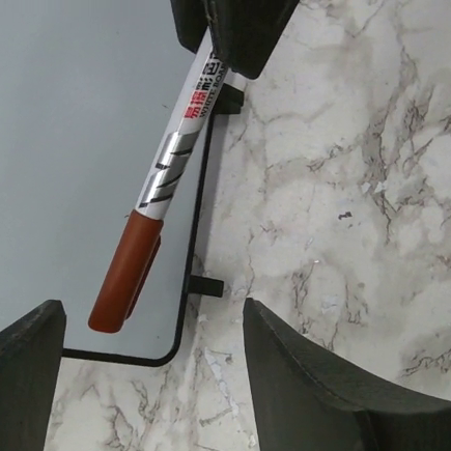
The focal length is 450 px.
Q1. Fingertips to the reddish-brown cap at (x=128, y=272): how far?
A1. 1.7 centimeters

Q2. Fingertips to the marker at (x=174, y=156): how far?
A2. 5.1 centimeters

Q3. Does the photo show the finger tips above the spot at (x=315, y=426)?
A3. yes

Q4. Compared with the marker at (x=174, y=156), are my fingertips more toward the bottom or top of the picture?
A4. bottom

